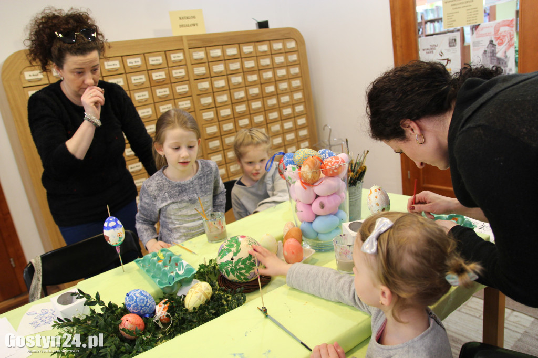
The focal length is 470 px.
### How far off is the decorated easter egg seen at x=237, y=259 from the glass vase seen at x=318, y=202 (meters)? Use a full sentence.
The direct distance between the glass vase seen at x=318, y=202 and the decorated easter egg seen at x=237, y=259 works out to 0.27 m.

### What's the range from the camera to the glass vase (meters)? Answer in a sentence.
The distance from the camera to the glass vase comes out to 1.28 m.

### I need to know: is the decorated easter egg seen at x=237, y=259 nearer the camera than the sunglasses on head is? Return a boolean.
true

